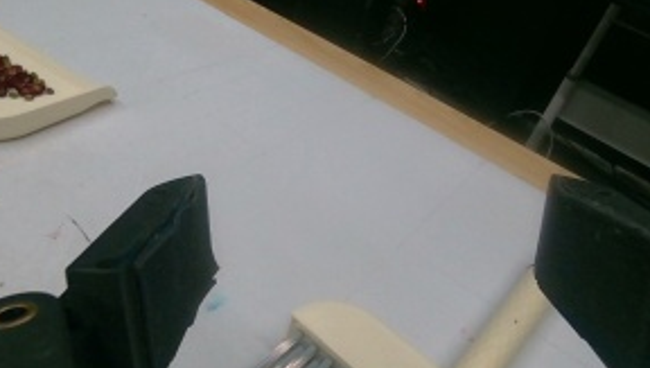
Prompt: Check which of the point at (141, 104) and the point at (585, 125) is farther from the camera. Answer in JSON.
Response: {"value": "point at (585, 125)"}

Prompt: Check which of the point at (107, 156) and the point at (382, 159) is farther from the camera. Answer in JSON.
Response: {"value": "point at (382, 159)"}

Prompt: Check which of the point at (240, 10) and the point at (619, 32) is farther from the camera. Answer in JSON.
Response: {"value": "point at (619, 32)"}

